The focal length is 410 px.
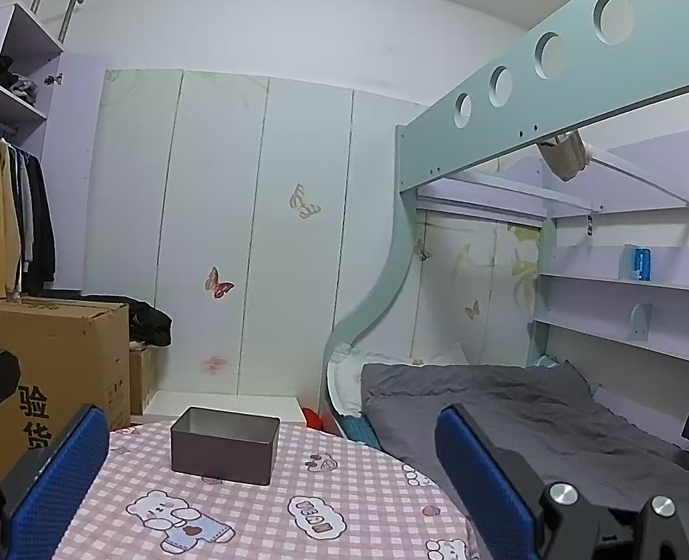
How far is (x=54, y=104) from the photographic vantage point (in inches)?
54.21

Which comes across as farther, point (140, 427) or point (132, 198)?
point (132, 198)

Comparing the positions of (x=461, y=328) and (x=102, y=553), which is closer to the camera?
(x=102, y=553)

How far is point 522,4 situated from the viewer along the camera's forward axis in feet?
6.062

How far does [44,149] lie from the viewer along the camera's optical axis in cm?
137.6

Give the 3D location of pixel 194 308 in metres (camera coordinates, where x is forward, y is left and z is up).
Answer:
(1.686, 0.640, -0.123)

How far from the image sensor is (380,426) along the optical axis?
4.345 ft

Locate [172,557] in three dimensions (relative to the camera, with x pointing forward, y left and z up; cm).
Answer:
(31.9, 16.1, -28.2)

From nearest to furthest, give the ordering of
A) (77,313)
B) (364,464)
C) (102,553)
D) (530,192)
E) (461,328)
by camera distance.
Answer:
(102,553) → (364,464) → (77,313) → (530,192) → (461,328)

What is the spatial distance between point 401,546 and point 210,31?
2.063 m

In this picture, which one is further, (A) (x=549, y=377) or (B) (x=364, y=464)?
(A) (x=549, y=377)

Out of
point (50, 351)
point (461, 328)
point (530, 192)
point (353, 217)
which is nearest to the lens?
point (50, 351)

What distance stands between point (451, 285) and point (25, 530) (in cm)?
199.5

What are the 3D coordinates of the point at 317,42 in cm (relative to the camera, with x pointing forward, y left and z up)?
(177.4, 8.8, 115.4)

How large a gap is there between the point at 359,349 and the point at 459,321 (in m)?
0.526

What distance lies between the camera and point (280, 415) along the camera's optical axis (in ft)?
5.117

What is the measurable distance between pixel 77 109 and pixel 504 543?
1.982 metres

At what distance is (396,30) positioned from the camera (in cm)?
187.3

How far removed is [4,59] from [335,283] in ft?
5.659

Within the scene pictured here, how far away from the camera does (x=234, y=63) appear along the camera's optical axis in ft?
5.514

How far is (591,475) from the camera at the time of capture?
2.885 ft

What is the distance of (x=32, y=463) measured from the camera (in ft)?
0.219

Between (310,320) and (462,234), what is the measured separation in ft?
2.773
